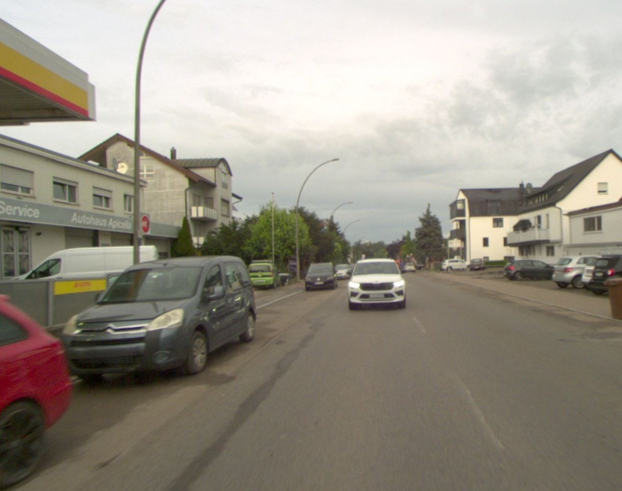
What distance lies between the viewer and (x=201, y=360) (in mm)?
7222

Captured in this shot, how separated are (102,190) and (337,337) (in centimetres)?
2434

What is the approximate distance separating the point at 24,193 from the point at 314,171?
20076 mm

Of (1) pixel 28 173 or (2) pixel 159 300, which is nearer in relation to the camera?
(2) pixel 159 300

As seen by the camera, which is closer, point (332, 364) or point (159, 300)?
point (332, 364)

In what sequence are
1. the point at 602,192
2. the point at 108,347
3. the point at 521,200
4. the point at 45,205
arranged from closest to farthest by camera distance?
the point at 108,347 → the point at 45,205 → the point at 602,192 → the point at 521,200

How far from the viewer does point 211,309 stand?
770cm

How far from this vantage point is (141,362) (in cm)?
619

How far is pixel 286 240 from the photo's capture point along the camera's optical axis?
43506 millimetres

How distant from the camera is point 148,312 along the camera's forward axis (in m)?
7.07

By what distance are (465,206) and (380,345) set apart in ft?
211

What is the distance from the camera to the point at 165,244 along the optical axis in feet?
127

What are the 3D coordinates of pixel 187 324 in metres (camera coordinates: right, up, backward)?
(-1.64, -1.12, -6.87)

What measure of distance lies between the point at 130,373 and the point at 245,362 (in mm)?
2094

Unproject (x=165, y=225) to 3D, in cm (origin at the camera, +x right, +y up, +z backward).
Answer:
(-1022, 133, -3650)

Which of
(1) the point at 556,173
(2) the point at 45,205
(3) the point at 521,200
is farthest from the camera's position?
(3) the point at 521,200

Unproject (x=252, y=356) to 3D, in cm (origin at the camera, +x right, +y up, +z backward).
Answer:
(-97, -203, -870)

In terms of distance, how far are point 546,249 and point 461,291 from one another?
18.5 meters

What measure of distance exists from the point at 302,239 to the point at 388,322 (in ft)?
102

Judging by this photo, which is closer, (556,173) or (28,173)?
(28,173)

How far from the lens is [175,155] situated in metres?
53.7

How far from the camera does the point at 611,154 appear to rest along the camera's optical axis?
44769 mm

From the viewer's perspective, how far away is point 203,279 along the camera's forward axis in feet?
26.0
